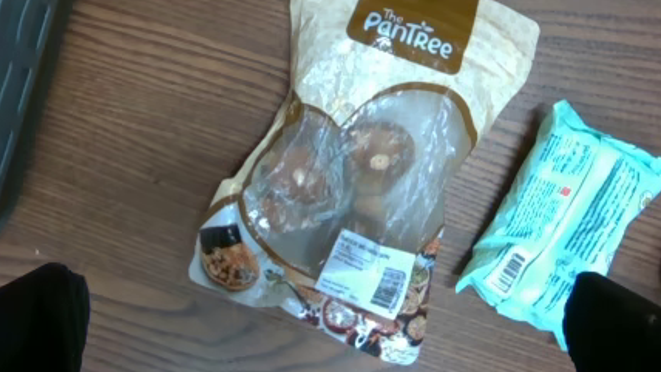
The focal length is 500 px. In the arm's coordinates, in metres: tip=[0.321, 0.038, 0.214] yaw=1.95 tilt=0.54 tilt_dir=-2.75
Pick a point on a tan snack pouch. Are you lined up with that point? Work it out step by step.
Tan snack pouch: pixel (322, 230)
Where the gripper would land: (319, 204)
Gap right in the picture ≈ 0.001 m
Gap up in the picture ≈ -0.014 m
Picture right, in the arm's axes = (cos(yaw), sin(yaw)) = (cos(1.95), sin(1.95)) = (-0.370, 0.929)
Picture up, in the arm's axes = (-sin(yaw), cos(yaw)) = (-0.929, -0.370)
Move = gap right × picture right + gap up × picture up = 0.001 × (-0.370, 0.929) + (-0.014) × (-0.929, -0.370) = (0.013, 0.006) m
Target = tip + move = (0.321, 0.038) + (0.013, 0.006) = (0.334, 0.044) m
Length of the move = √(0.013² + 0.006²) = 0.014 m
Lined up (within 0.02 m)? 0.014 < 0.02, so yes
